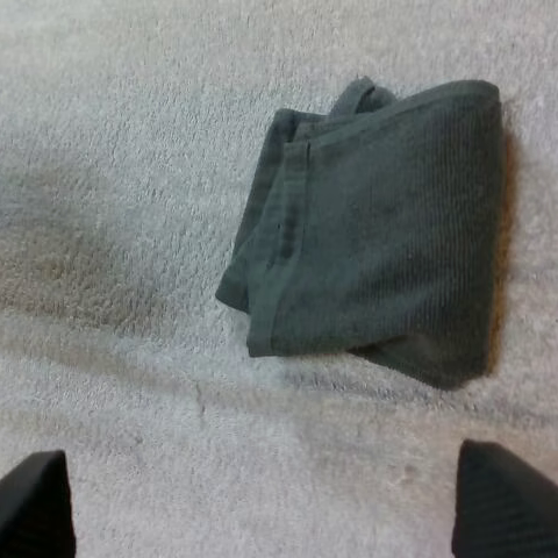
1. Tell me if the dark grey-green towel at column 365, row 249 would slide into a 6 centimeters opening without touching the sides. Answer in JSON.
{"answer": false}
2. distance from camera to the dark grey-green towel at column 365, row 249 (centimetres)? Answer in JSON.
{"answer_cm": 34.5}
